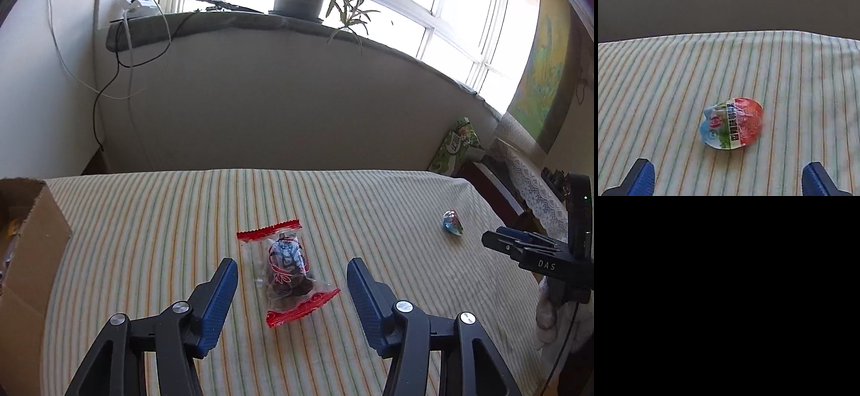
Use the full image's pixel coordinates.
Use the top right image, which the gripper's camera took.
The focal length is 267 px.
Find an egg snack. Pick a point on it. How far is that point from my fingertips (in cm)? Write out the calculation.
Where the fingertips would meet: pixel (727, 170), depth ≈ 12.9 cm
Egg snack: pixel (732, 122), depth ≈ 17.9 cm
Forward = object depth - fingertip depth = 17.9 - 12.9 = 5.0 cm
Right of the fingertips ≈ 0.3 cm
Down from the fingertips ≈ -1.9 cm
Distance = sqrt(forward^2 + right^2 + down^2) = sqrt(5.0^2 + 0.3^2 + (-1.9)^2) = 5.4 cm
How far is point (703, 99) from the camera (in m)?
0.21
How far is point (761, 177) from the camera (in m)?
0.17
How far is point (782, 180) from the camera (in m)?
0.16
